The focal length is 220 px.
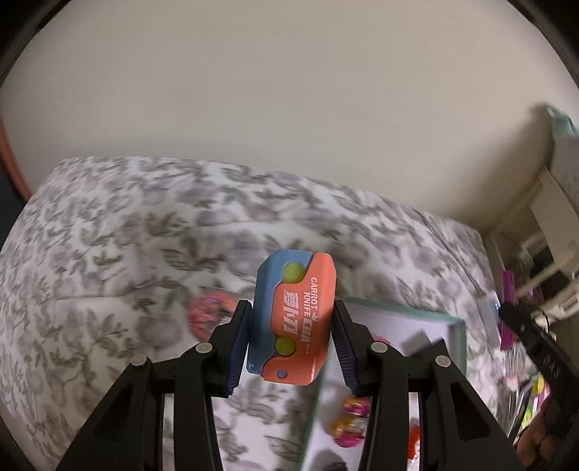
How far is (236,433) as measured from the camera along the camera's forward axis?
7.10 inches

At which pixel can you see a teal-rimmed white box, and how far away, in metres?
(459, 333), 0.259 metres

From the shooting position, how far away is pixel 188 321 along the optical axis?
245 millimetres

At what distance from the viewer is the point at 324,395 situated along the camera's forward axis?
0.217 meters

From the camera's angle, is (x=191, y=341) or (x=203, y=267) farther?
(x=203, y=267)

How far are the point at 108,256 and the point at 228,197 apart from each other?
22.8cm

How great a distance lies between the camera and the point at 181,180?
1.205 feet

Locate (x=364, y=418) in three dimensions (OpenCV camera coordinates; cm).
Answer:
(8.2, 18.4, 17.9)

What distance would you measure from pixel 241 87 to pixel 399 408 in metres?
0.426

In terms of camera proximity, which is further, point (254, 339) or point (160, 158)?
point (160, 158)

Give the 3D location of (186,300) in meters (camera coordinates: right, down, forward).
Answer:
(-0.131, 0.066, 0.258)

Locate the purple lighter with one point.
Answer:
(508, 290)

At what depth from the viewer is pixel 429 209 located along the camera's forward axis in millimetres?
440

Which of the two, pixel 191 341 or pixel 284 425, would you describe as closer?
pixel 284 425

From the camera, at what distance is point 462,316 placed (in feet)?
0.969

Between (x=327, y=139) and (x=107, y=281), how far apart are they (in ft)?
1.425

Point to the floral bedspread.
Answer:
(108, 236)

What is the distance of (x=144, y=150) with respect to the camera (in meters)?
0.406

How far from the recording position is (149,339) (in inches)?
8.72

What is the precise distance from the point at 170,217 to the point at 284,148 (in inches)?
9.40
